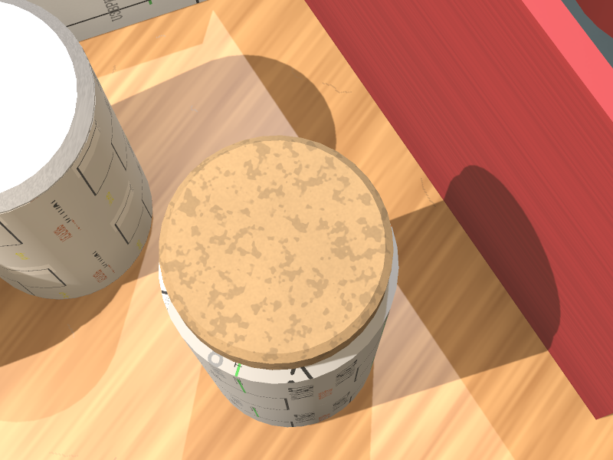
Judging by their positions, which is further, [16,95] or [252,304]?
[16,95]

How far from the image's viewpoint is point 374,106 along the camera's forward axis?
0.441 metres

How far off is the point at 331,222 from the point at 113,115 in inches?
4.34

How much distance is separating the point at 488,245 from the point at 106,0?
0.167 metres

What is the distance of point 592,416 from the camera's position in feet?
1.347

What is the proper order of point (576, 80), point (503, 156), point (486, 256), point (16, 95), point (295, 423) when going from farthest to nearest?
point (486, 256)
point (295, 423)
point (503, 156)
point (16, 95)
point (576, 80)

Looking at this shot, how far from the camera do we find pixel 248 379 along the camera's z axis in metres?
0.284

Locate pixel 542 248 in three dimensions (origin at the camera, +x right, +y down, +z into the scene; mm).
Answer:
(73, 6, 356)

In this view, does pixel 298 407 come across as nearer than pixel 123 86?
Yes

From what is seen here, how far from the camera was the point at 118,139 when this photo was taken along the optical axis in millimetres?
355

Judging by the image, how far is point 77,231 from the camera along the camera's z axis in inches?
13.88

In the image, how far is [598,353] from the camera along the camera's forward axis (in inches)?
14.33

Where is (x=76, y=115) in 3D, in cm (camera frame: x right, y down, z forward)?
(-6.3, -3.1, 31.2)

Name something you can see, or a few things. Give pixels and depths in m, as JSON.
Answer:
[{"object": "jar", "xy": [280, 276], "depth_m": 0.270}]

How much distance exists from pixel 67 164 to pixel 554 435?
203 millimetres

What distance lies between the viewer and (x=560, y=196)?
31.6 centimetres

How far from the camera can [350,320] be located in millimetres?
267

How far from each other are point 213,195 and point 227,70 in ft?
0.587
